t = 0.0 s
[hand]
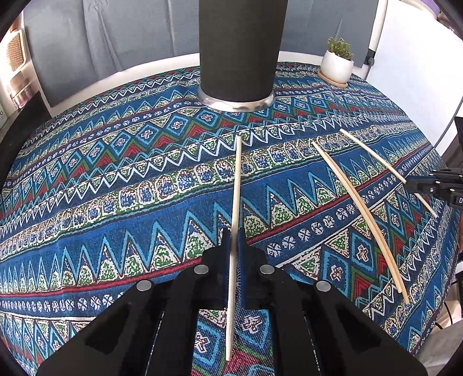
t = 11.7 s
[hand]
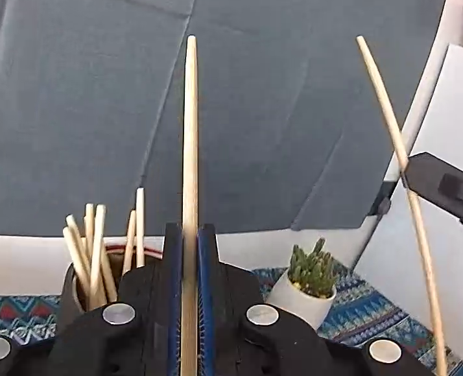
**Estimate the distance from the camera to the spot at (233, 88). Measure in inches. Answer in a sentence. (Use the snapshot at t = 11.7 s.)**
It's about 20.3 inches away.

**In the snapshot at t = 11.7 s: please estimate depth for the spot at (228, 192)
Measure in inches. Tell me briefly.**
Close to 24.0 inches.

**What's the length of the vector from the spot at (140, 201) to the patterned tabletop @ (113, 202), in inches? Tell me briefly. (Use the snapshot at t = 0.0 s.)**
Around 1.1 inches, point to point.

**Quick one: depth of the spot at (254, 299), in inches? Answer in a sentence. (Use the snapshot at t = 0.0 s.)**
I'd estimate 2.6 inches.

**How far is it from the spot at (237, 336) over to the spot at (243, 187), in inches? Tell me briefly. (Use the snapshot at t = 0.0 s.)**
Close to 4.6 inches.

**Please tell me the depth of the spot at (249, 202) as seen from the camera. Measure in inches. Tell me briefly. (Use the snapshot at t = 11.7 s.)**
Approximately 25.6 inches.

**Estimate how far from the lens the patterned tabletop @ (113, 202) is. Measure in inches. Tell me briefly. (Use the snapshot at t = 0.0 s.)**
About 5.5 inches.

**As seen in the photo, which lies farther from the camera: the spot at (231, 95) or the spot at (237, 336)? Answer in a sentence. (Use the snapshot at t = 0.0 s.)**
The spot at (231, 95) is more distant.

